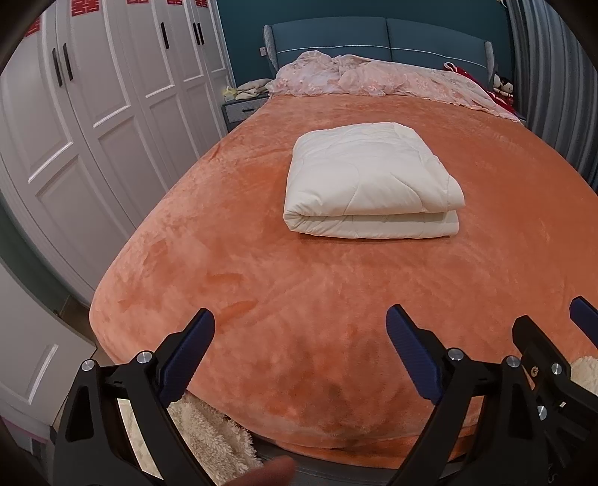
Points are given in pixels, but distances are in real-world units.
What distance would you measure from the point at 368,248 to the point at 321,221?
0.077 meters

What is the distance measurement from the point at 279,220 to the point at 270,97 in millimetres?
1402

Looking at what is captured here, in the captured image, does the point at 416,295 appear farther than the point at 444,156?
No

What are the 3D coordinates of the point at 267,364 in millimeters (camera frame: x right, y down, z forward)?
(-33, 128, 219)

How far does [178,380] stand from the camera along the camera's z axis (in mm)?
68

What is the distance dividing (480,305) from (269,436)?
304mm

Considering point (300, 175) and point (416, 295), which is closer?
point (416, 295)

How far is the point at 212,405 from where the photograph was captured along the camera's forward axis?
0.649ft

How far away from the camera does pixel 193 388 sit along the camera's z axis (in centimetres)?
20.4

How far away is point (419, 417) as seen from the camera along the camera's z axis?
0.156 meters

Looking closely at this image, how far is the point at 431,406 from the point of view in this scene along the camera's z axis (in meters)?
0.160

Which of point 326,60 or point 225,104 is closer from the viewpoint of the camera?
point 326,60

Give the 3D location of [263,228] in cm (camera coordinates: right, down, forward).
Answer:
(-5.8, -2.5, 37.2)

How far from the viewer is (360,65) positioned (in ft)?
3.694

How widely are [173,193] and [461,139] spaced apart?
889 mm

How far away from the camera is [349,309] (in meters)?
0.253

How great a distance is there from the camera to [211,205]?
441 mm

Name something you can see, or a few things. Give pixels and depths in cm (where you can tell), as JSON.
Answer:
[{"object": "wardrobe doors", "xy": [93, 112]}, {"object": "white folded quilt", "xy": [370, 183], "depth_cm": 26.9}, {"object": "orange bed cover", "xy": [336, 284], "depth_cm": 28.0}]
